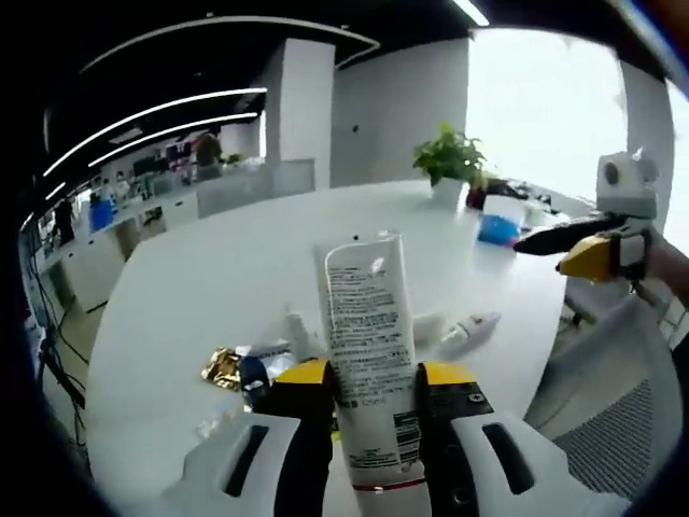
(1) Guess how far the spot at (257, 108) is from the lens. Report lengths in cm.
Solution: 380.8 cm
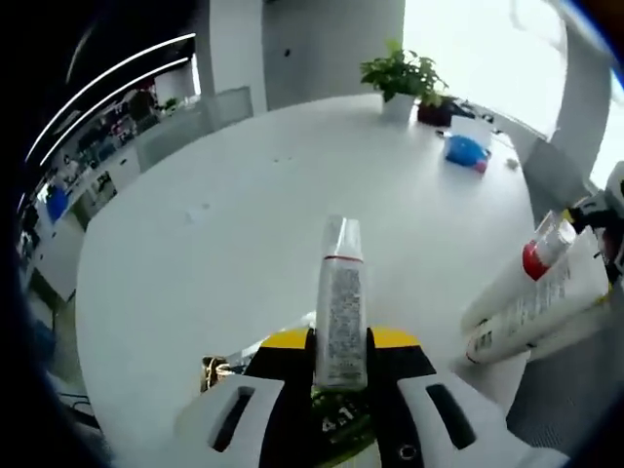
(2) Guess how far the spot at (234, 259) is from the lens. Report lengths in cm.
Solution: 26.8 cm
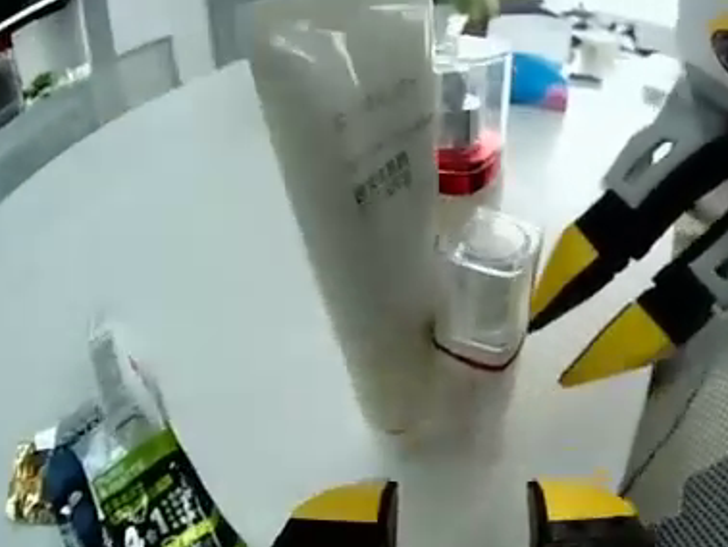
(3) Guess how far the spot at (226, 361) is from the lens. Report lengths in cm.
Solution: 24.2 cm
